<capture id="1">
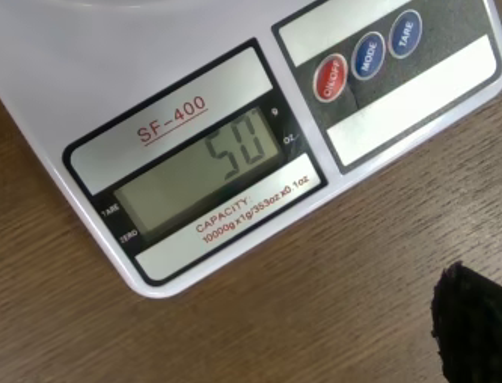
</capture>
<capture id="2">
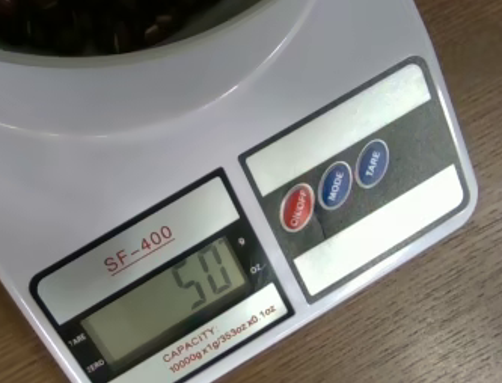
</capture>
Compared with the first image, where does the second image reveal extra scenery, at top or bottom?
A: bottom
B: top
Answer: B
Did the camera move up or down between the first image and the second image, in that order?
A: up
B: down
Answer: A
